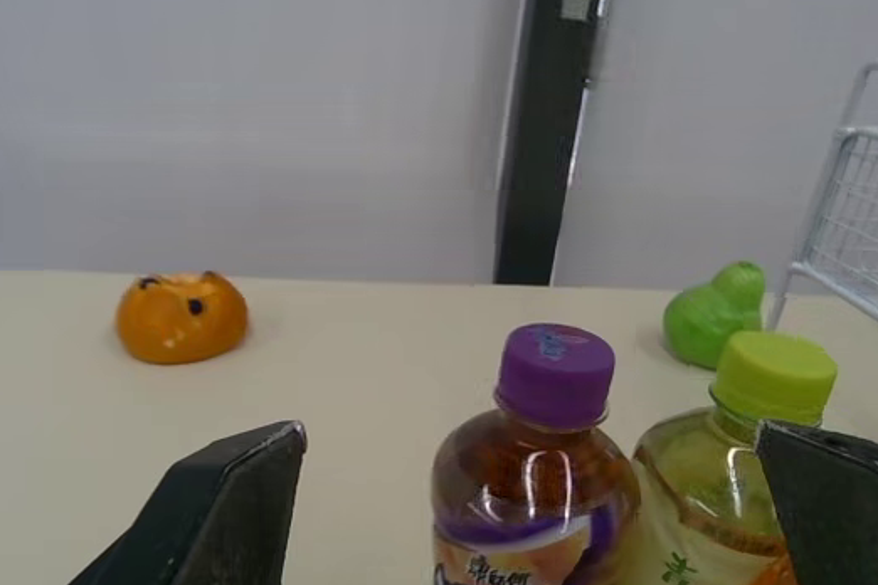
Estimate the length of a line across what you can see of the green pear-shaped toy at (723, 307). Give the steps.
Real size: about 8.9 cm
Endpoints: (671, 352), (762, 274)
Size in the image = sqrt((762 - 671)^2 + (352 - 274)^2) = 120 px
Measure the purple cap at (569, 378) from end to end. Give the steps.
Real size: about 2.7 cm
Endpoints: (502, 364), (607, 386)
Size in the image = sqrt((607 - 502)^2 + (386 - 364)^2) = 107 px
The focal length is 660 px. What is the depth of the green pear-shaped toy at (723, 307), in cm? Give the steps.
Distance from the camera = focal length * real size / size in the image = 660 * 8.9 / 120 = 49.0 cm
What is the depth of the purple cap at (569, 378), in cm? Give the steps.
Distance from the camera = focal length * real size / size in the image = 660 * 2.7 / 107 = 16.7 cm
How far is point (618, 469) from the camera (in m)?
0.19
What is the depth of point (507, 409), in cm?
17.5
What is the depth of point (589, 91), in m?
0.70
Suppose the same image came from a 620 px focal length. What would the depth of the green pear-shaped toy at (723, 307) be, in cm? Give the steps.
Distance from the camera = focal length * real size / size in the image = 620 * 8.9 / 120 = 46.0 cm
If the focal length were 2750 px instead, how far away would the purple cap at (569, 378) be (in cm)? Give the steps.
Distance from the camera = focal length * real size / size in the image = 2750 * 2.7 / 107 = 69.4 cm
